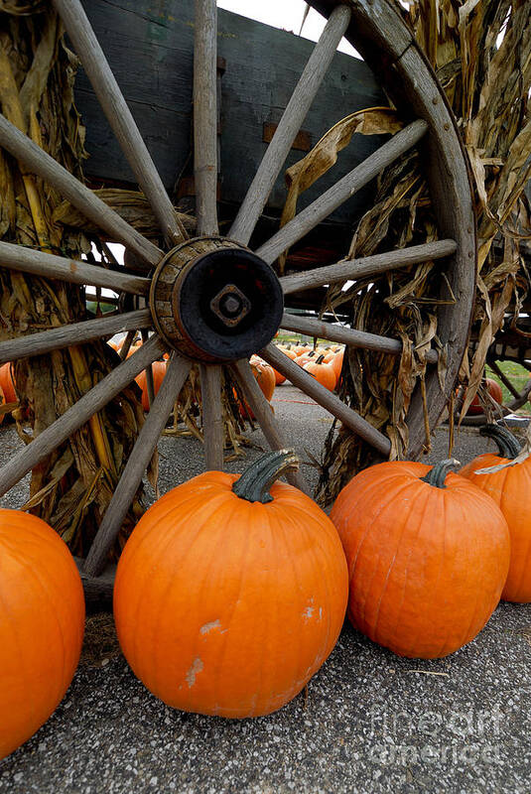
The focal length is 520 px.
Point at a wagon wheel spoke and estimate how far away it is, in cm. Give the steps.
Pixel: (137, 463)
Opposite edges: (89, 575), (183, 358)
Size in the image = sqrt((183 - 89)**2 + (575 - 358)**2) = 236 px
Actual size ~ 39.4 cm
Depth = focal length * actual size / size in the image = 520 * 39.4 / 236 = 86.8 cm
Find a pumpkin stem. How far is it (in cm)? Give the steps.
Pixel: (264, 475)
Opposite edges: (239, 497), (294, 450)
Size in the image = sqrt((294 - 239)**2 + (497 - 450)**2) = 72 px
Actual size ~ 10.3 cm
Depth = focal length * actual size / size in the image = 520 * 10.3 / 72 = 74.4 cm
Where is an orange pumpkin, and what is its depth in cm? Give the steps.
Pixel: (231, 592)
Opposite edges: (188, 711), (285, 451)
Size in the image = sqrt((285 - 188)**2 + (711 - 451)**2) = 278 px
Actual size ~ 35.7 cm
Depth = focal length * actual size / size in the image = 520 * 35.7 / 278 = 66.8 cm
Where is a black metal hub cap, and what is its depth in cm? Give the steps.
Pixel: (215, 300)
Opposite edges: (153, 277), (279, 324)
Size in the image = sqrt((279 - 153)**2 + (324 - 277)**2) = 134 px
Actual size ~ 21.3 cm
Depth = focal length * actual size / size in the image = 520 * 21.3 / 134 = 82.7 cm
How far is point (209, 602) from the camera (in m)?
0.647
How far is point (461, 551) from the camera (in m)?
0.775
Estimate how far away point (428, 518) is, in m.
0.794
